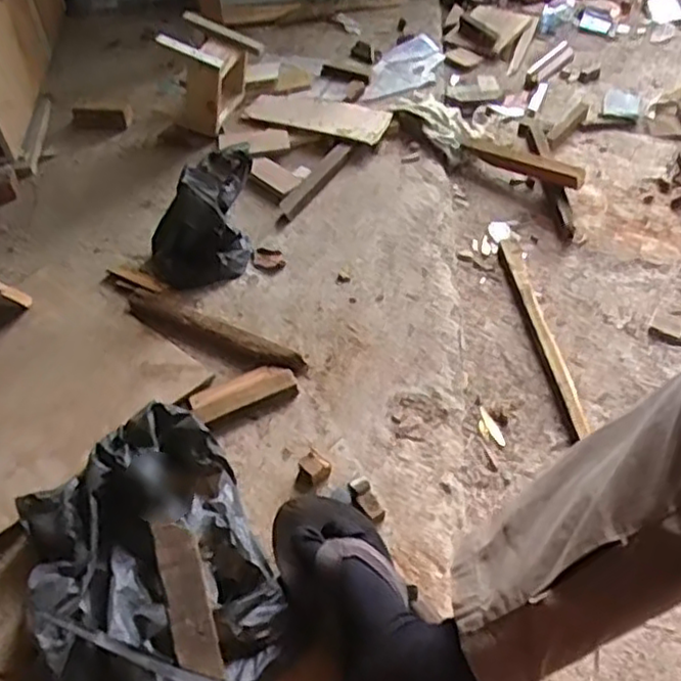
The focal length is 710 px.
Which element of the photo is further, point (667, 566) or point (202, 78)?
point (202, 78)

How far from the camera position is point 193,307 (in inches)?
40.93

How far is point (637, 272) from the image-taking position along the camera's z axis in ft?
3.646

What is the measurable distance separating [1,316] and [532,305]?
79.1cm

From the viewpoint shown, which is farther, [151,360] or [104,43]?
[104,43]

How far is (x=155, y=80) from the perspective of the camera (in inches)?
56.66

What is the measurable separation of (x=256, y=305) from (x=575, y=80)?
917 millimetres

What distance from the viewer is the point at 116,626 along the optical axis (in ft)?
2.187

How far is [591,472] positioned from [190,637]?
0.338 metres

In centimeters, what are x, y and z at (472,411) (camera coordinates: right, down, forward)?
(17.7, 9.5, 94.3)

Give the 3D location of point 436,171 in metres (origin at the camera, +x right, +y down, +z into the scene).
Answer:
(0.171, -0.303, 1.264)

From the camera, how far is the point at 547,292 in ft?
3.555

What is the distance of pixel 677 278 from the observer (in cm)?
109.8

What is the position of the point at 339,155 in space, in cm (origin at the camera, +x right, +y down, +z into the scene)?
(-0.1, -33.1, 126.9)

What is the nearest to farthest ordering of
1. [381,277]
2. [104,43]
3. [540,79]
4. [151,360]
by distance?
[151,360] < [381,277] < [540,79] < [104,43]

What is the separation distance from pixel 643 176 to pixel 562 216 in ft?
0.703

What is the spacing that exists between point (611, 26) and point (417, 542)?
4.558ft

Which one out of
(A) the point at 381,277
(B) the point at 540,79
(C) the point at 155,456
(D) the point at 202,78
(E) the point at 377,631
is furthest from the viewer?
(B) the point at 540,79

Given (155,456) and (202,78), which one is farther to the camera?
(202,78)

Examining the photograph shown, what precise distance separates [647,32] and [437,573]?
1.415 metres

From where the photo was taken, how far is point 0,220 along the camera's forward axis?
1.227 meters

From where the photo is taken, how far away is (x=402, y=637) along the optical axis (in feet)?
2.052

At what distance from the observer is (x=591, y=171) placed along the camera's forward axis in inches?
49.57
